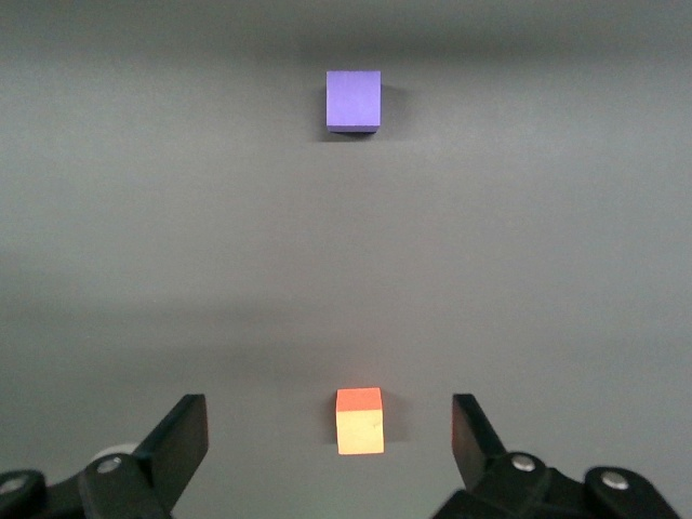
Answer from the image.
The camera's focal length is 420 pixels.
**Question:** How about the purple block at 354,100, does it exceed 3 centimeters across?
**Answer:** Yes

**Question:** Give an estimate of the distance between the orange block at 359,420 and the purple block at 354,100. Use cm.
**Answer:** 39.9

**Question:** How wide does the orange block at 359,420 measure (cm)?
**Answer:** 6.2

**Question:** How far into the scene is the orange block at 359,420, counting from the camera (cm)?
**Answer:** 54.6

